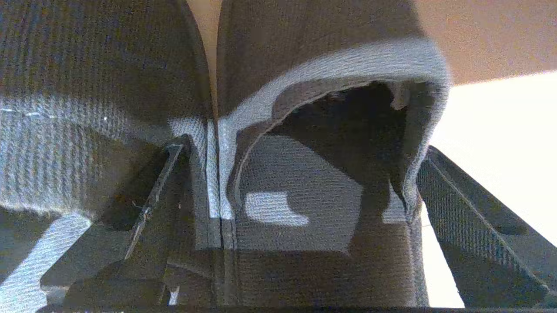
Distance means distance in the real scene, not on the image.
Measure how far pixel (500, 15) and pixel (463, 79) are from each other.
approximately 4.6 cm

Has pixel (517, 62) got more than 7 cm of space between it and the camera?
yes

From where the camera sits, does pixel (531, 79) lie nearer than pixel (222, 48)?
no

How far does pixel (545, 78) lie from the point of view of this shot?
approximately 16.8 cm

Depth estimate for pixel (500, 15), please.
approximately 16.7 cm

Tell me the distance between the camera and pixel (214, 81).
approximately 14.0 cm

